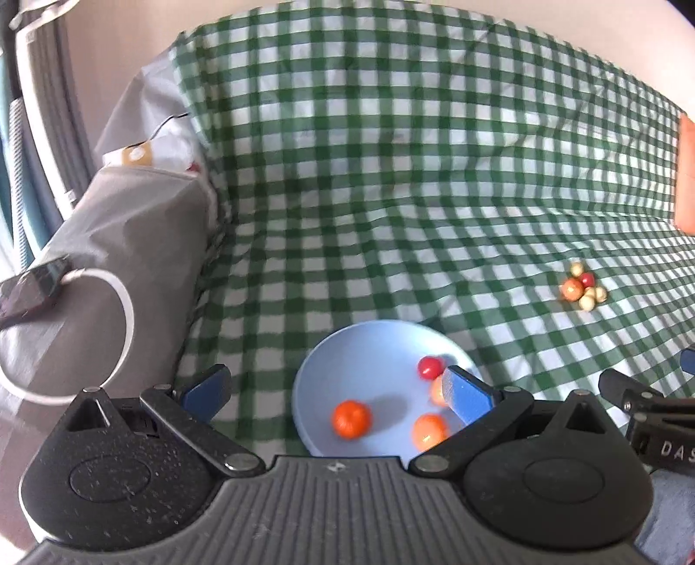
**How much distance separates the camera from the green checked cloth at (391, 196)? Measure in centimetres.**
58.5

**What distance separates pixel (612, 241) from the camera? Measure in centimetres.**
52.9

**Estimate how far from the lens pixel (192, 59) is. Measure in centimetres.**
42.2

